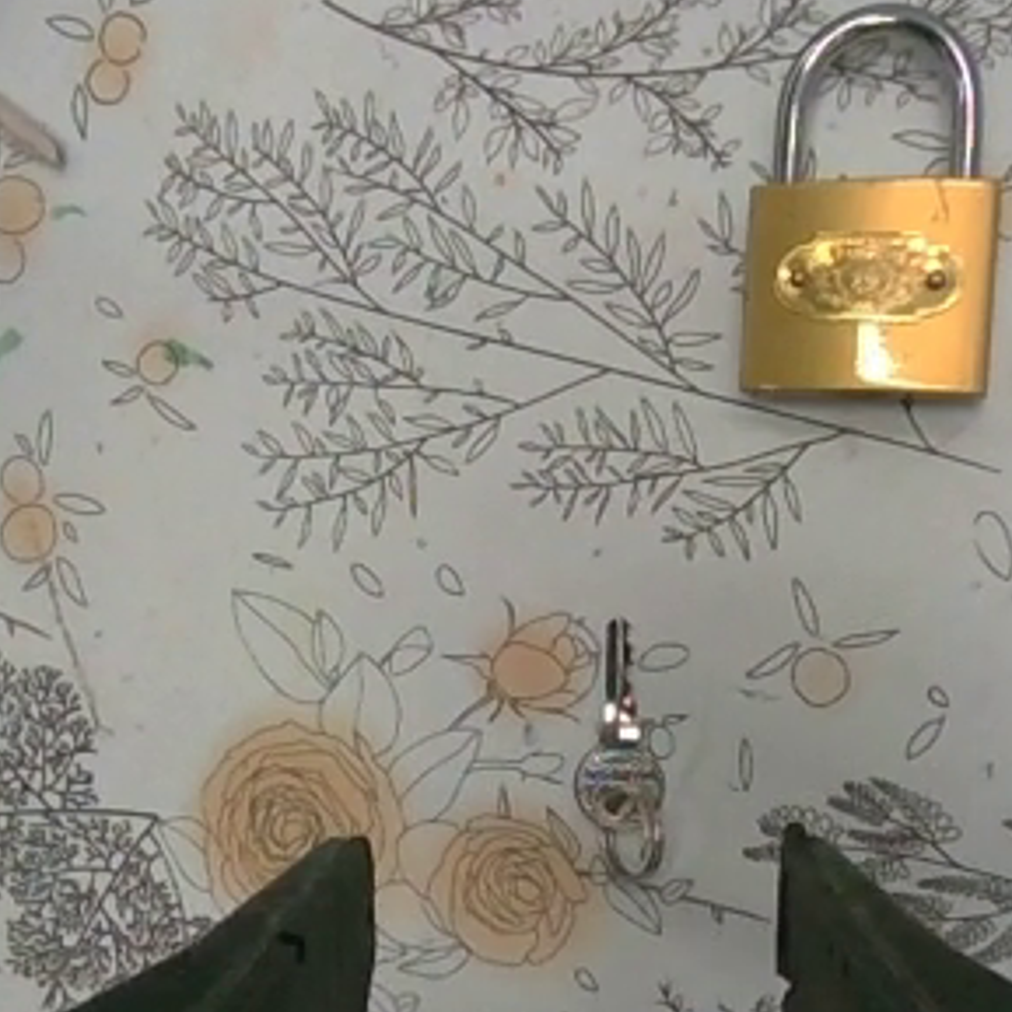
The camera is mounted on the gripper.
longest side of the brass padlock near (866, 274) (cm) ... 5.9
the brass padlock near (866, 274) - width (cm) ... 3.6
the small silver key near (618, 782)–the brass padlock near (866, 274) distance (cm) ... 8.9
